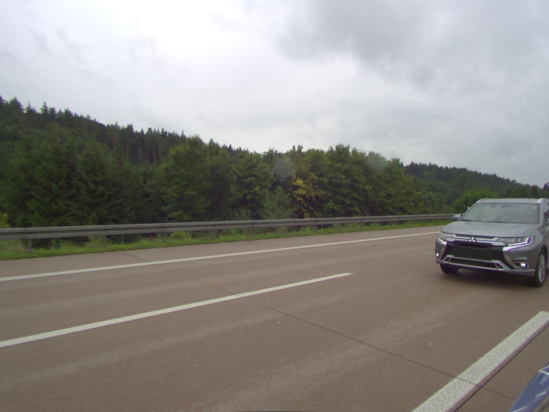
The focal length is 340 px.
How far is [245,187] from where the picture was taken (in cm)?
4240

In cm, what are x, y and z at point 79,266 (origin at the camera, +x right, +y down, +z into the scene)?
(-451, 135, 794)

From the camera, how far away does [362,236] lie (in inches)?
605

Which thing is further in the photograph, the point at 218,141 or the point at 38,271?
the point at 218,141

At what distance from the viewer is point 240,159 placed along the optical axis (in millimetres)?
47402

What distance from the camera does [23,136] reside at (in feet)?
138

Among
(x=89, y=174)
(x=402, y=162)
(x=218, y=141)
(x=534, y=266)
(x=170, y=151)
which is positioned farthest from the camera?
(x=402, y=162)

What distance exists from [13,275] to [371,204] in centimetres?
6262

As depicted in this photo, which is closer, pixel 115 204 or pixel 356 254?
pixel 356 254

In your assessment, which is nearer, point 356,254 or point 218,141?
point 356,254

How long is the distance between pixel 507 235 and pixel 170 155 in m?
41.6

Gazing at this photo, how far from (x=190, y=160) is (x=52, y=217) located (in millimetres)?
16557

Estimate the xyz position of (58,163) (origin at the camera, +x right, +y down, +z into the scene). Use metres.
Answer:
(-25.27, -4.83, 39.96)

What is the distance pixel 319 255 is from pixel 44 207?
38731 millimetres

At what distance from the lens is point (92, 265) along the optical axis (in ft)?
26.5

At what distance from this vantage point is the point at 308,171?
59.6m

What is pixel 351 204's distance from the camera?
71.8m

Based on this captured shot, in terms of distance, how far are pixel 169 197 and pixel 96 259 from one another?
36.7 metres

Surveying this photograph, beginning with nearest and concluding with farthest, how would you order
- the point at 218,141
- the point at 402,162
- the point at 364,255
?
the point at 364,255, the point at 218,141, the point at 402,162

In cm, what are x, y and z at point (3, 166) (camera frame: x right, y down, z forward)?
(-3238, -452, 4081)

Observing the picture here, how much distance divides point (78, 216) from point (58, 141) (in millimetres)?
9003

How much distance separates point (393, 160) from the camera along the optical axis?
70308 millimetres

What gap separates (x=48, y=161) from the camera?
41567 millimetres
